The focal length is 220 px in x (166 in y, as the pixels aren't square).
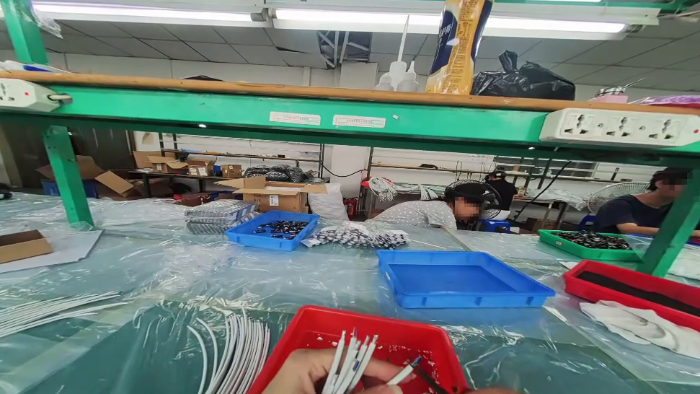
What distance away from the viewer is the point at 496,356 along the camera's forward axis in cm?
36.2

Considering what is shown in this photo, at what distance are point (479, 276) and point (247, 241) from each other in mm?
742

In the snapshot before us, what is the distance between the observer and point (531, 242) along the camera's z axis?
3.343ft

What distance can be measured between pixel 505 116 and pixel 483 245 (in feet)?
2.707

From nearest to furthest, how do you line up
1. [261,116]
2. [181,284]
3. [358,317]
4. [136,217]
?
[261,116] < [358,317] < [181,284] < [136,217]

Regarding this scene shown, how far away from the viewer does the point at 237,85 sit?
323 millimetres

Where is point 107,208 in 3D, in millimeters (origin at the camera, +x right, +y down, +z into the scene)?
(-1060, 67, 962)

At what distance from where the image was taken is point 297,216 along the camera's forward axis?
41.38 inches

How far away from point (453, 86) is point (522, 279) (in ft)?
2.122

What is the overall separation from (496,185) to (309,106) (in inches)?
112.72

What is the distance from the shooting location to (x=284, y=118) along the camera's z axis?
0.337 meters

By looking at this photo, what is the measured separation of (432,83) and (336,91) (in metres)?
0.146

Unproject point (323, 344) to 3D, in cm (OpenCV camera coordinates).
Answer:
(-4.4, 33.1, 36.2)

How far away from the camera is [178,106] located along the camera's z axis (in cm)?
34.3

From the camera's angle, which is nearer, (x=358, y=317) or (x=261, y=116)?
(x=261, y=116)

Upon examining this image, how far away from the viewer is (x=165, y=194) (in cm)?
348.2

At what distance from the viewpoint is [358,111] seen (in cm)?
33.3

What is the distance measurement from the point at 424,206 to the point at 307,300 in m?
0.922

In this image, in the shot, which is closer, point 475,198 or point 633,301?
point 633,301

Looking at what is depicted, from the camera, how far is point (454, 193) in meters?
1.270

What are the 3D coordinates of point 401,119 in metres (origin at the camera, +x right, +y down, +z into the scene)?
(0.073, -0.146, 0.332)

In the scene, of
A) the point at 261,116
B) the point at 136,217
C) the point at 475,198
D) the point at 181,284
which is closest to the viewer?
the point at 261,116
